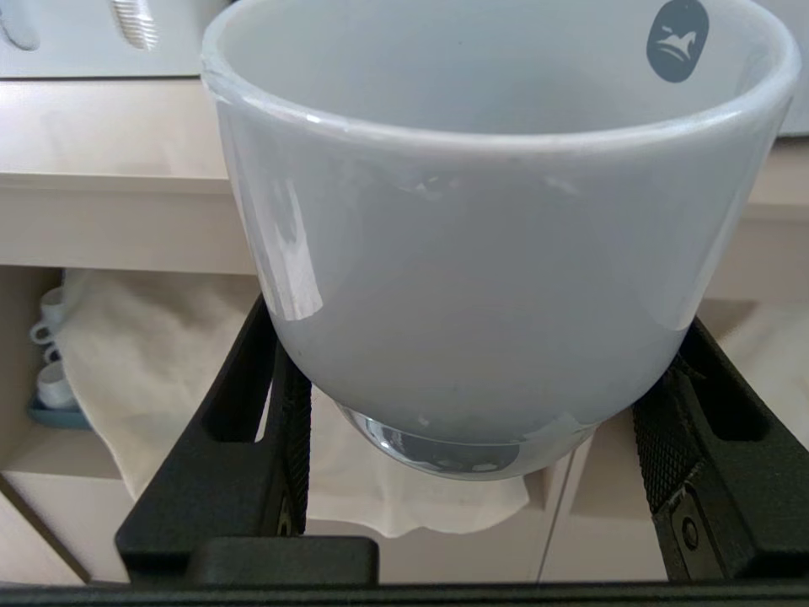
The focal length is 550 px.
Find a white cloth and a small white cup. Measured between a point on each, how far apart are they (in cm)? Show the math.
White cloth: pixel (153, 323), depth ≈ 77.3 cm
Small white cup: pixel (52, 386), depth ≈ 82.1 cm
Offset across the image ≈ 20.3 cm
Depth offset = 82.1 − 77.3 = 4.8 cm
Straight-line distance = √(offset across the image² + depth offset²) = √(20.3² + 4.8²) = 20.9 cm
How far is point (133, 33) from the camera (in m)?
0.620
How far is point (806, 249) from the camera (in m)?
0.438
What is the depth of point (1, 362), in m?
0.788
